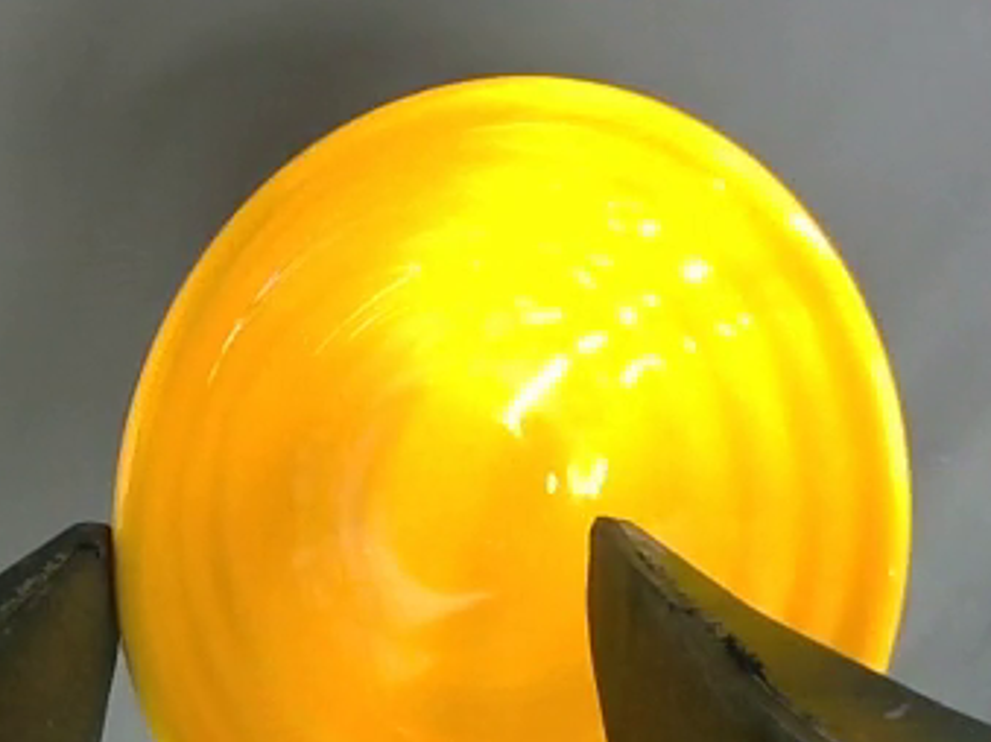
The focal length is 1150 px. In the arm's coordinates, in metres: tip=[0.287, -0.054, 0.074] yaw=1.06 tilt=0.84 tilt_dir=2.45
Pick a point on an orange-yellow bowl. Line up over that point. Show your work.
Orange-yellow bowl: pixel (518, 311)
Where the gripper would land: (318, 520)
Offset right in the picture ~ 0.031 m
Offset up in the picture ~ 0.031 m
Picture right, in the arm's axes = (cos(yaw), sin(yaw)) = (cos(1.06), sin(1.06)) = (0.489, 0.872)
Picture up, in the arm's axes = (-sin(yaw), cos(yaw)) = (-0.872, 0.489)
Move = offset right * picture right + offset up * picture up = 0.031 * (0.489, 0.872) + 0.031 * (-0.872, 0.489) = (-0.012, 0.042) m
Target = tip + move = (0.287, -0.054) + (-0.012, 0.042) = (0.275, -0.012) m
Length of the move = sqrt((-0.012)**2 + 0.042**2) = 0.044 m
Lined up already (within 0.02 m)? 0.044 >= 0.02, so no
